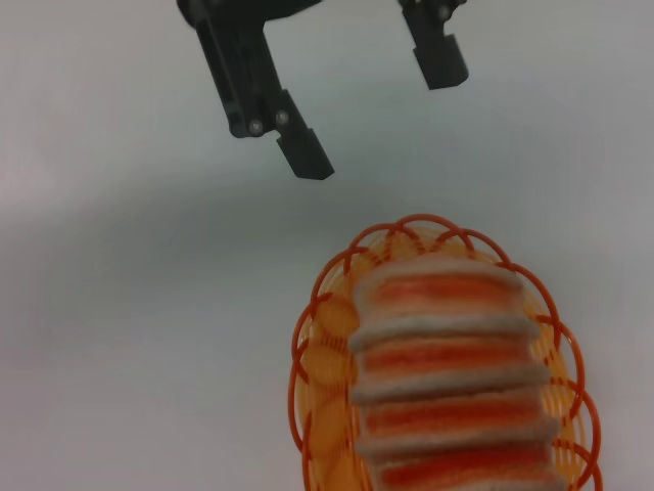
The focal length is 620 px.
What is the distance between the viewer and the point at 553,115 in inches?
14.93

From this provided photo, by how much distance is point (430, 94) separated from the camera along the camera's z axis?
0.380 m

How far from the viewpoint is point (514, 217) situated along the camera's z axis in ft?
1.160

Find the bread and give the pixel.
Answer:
(449, 389)

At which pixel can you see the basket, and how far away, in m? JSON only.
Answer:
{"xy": [318, 347], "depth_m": 0.316}

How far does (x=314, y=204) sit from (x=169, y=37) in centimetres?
14.3

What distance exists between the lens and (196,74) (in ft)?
1.237

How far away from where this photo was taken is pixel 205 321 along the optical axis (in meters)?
0.324

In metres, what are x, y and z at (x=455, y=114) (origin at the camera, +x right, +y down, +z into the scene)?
(0.073, -0.081, 0.376)

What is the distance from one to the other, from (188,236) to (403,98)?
0.154 m

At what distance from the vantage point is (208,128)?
365 millimetres

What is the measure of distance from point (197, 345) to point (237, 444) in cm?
5.4

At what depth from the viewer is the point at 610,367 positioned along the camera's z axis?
0.326 meters

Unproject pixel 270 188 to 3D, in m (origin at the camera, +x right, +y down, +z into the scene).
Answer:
(-0.036, -0.033, 0.353)

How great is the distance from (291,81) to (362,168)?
0.072 m

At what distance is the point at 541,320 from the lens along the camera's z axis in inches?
13.11
